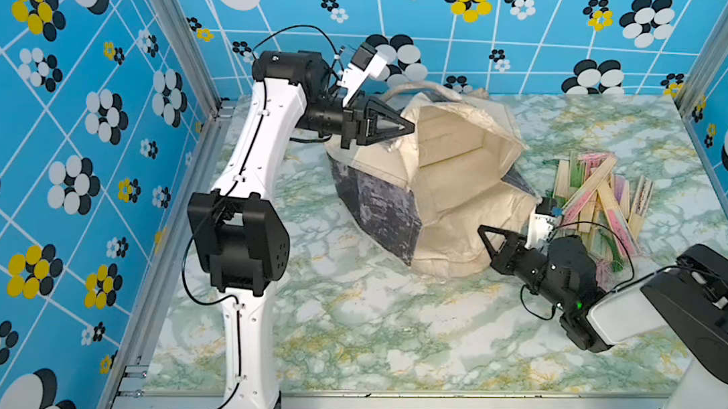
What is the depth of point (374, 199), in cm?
86.3
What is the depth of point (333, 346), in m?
0.861
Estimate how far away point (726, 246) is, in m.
0.978
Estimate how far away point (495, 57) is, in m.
1.172
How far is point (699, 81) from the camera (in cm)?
118.1
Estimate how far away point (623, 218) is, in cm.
97.7
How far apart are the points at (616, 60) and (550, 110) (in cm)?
18.9
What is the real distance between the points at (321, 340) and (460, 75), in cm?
68.3
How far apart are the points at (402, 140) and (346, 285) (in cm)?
34.6
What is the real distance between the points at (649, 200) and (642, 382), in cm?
37.1
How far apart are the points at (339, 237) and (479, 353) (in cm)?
34.9
